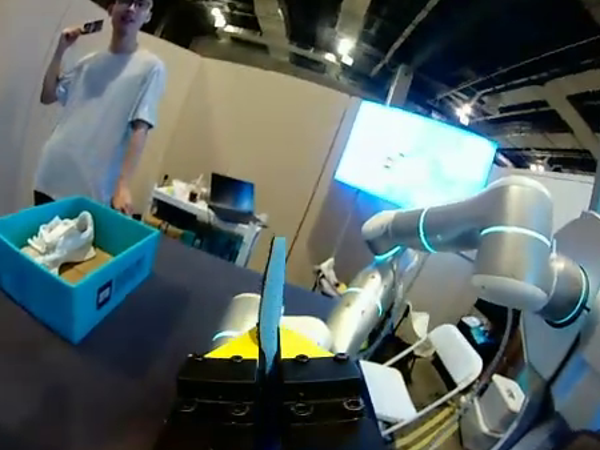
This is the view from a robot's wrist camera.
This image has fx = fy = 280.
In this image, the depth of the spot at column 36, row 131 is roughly 1199 mm.
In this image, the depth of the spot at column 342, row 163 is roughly 2057 mm.
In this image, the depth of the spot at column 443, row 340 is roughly 1195 mm.
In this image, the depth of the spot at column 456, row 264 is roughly 2203 mm.
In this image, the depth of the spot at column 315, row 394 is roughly 77 mm.
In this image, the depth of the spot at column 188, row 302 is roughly 688 mm.
